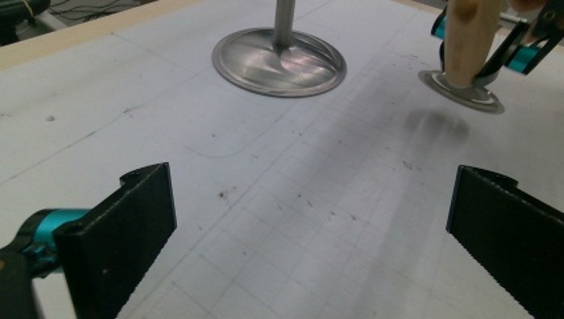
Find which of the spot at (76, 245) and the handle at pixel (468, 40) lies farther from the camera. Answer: The handle at pixel (468, 40)
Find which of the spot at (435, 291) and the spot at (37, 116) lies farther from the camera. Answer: The spot at (37, 116)
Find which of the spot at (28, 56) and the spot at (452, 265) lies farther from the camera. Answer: The spot at (28, 56)
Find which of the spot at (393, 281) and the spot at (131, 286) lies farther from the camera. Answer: The spot at (393, 281)
